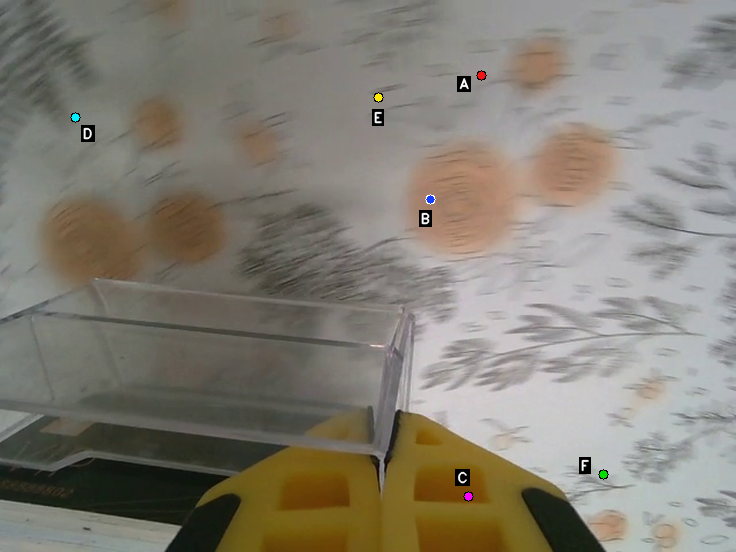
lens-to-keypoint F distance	0.194 m
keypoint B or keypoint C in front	keypoint C
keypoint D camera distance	0.165 m
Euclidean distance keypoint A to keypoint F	0.174 m
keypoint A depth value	0.157 m
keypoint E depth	0.160 m
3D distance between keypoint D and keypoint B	0.136 m
